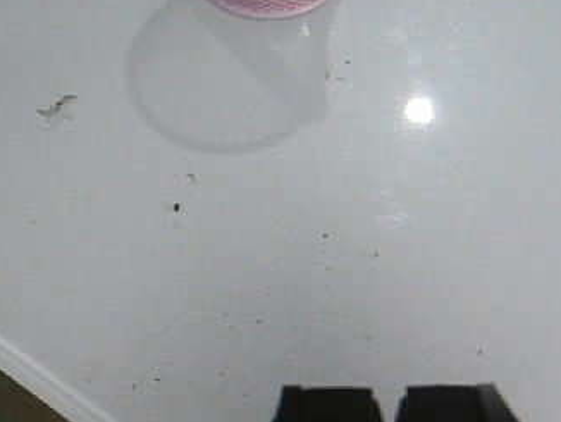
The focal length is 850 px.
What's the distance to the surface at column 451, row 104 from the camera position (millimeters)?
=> Roughly 395 mm
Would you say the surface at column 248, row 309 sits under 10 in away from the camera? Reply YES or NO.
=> NO
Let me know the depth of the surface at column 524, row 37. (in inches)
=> Roughly 16.1 in
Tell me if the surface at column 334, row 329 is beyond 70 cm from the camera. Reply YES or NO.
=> NO
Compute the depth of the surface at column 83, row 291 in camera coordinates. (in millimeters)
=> Roughly 363 mm
